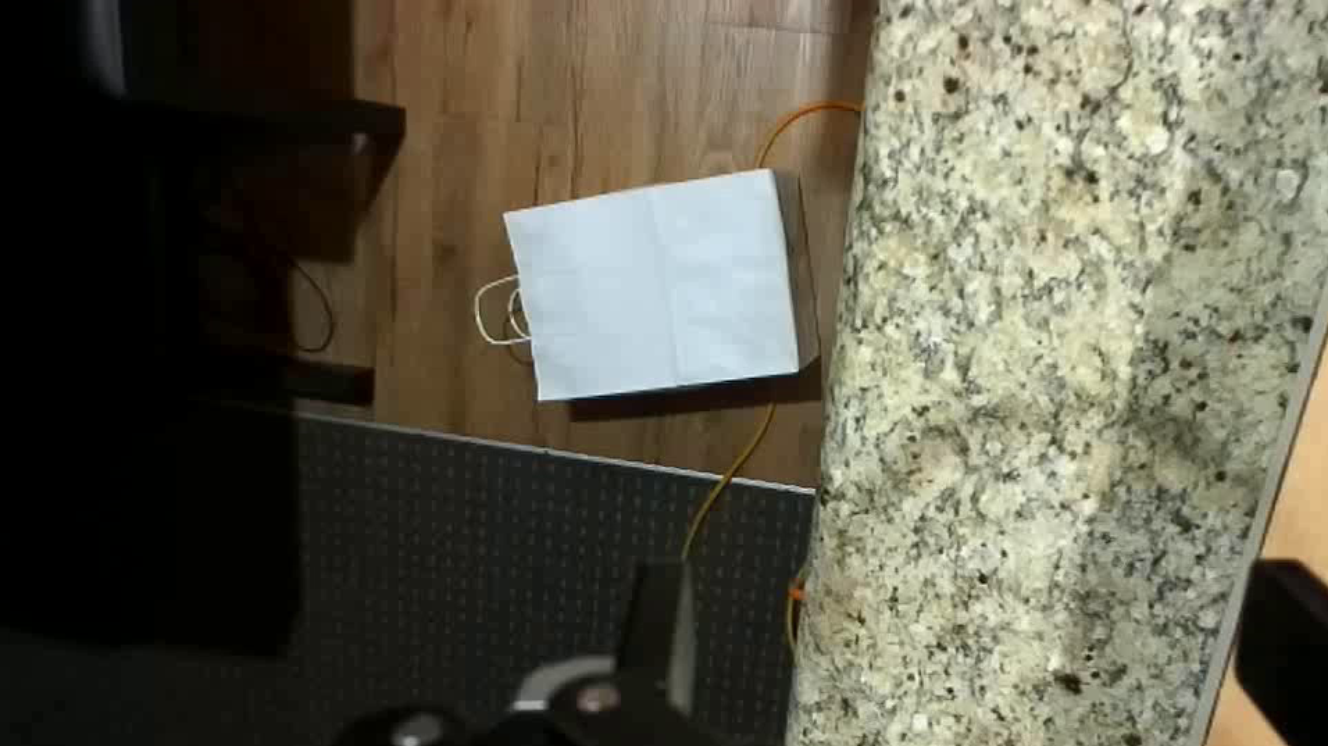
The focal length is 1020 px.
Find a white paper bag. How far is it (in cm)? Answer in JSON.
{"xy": [661, 268], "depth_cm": 117.7}
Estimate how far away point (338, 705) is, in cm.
153.6
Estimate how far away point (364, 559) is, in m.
1.462
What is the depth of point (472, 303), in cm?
133.9
